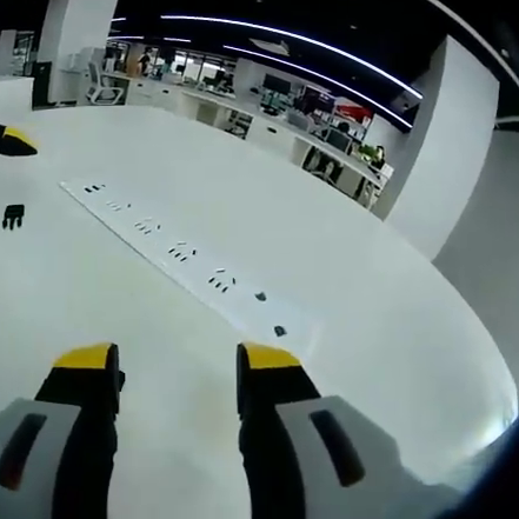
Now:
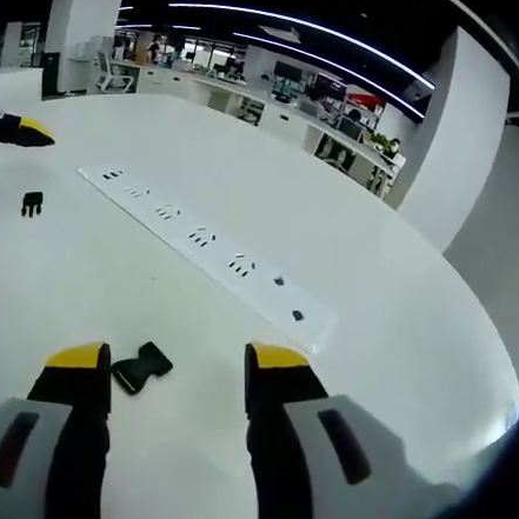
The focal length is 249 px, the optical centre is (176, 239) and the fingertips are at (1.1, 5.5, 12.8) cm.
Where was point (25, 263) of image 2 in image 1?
[4, 275]
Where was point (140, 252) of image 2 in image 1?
[118, 267]
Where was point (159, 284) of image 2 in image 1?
[136, 299]
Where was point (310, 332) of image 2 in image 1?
[293, 346]
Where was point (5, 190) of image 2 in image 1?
out of view
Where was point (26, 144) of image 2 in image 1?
[10, 153]
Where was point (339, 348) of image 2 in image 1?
[325, 360]
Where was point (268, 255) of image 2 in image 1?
[250, 269]
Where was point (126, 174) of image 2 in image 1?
[108, 188]
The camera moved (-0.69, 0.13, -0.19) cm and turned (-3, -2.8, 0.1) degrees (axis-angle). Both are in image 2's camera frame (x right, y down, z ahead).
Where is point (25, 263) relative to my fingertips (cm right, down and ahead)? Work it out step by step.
Match in image 1: (4, 275)
Lens distortion: too large to triangulate
Estimated depth ≈ 15.6 cm
Right of the camera ≈ -11.0 cm
Down from the camera ≈ 1.7 cm
From the fingertips = (right, down, depth) − fingertips = (-11.0, 1.7, 15.6) − (1.1, 5.5, 12.8) = (-12.1, -3.8, 2.8) cm
Between the fingers? no
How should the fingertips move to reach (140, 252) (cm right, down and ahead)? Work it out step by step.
Match in image 1: (118, 267)
Lens distortion: small
Corrected for the turn = (118, 267) rotated by (3, 2.8, -0.1) degrees = (131, 254)
Shift in x = 131 − 140 = -9 px, too small to triangulate
Estimated depth ≈ 18.8 cm
Right of the camera = (x − centre x) × depth ÷ focal length = (140 − 176) × 18.8 ÷ 249 = -2.7 cm
Down from the camera = (y − centre y) × depth ÷ focal length = (252 − 239) × 18.8 ÷ 249 = 1.0 cm
From the fingertips = (right, down, depth) − fingertips = (-2.7, 1.0, 18.8) − (1.1, 5.5, 12.8) = (-3.8, -4.5, 6.0) cm
Between the fingers? no
